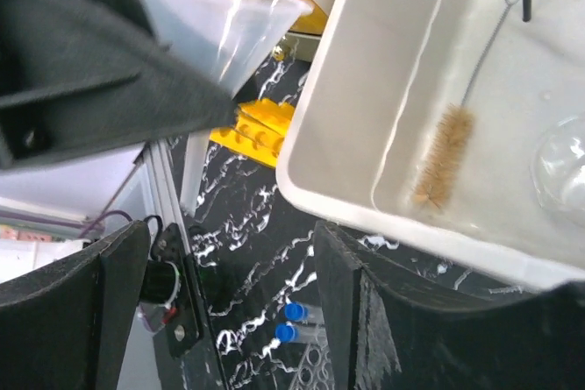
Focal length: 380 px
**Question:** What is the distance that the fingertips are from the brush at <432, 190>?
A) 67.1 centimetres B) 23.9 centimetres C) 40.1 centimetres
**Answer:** B

